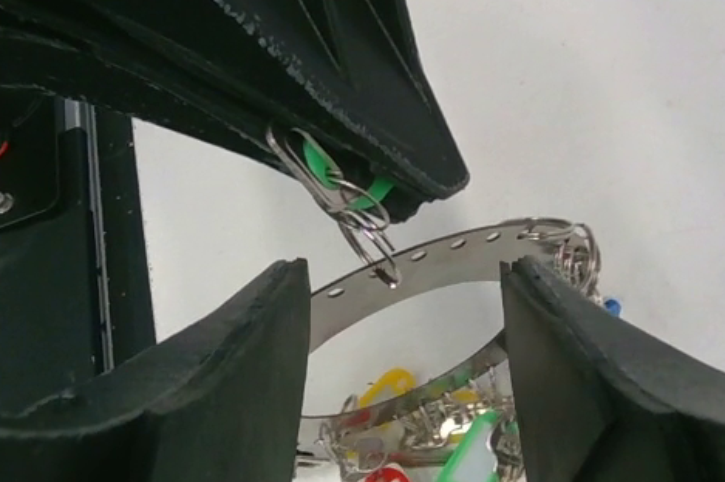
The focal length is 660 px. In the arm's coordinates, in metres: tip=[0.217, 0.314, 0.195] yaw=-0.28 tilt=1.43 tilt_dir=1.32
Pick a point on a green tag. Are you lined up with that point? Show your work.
Green tag: pixel (466, 481)
Where the gripper would land, going straight down: (464, 419)
Gap right in the picture: about 0.000 m
Gap up in the picture: about -0.025 m
Picture right, in the arm's axes = (cos(yaw), sin(yaw)) = (cos(-0.28), sin(-0.28)) = (0.961, -0.276)
Picture up, in the arm's axes = (-sin(yaw), cos(yaw)) = (0.276, 0.961)
Move = gap right * picture right + gap up * picture up = 0.000 * (0.961, -0.276) + (-0.025) * (0.276, 0.961) = (-0.007, -0.024) m
Target = tip + move = (0.217, 0.314) + (-0.007, -0.024) = (0.210, 0.290) m
Distance to move = sqrt((-0.007)^2 + (-0.024)^2) = 0.025 m
Lined up (within 0.02 m)? 0.025 >= 0.02, so no
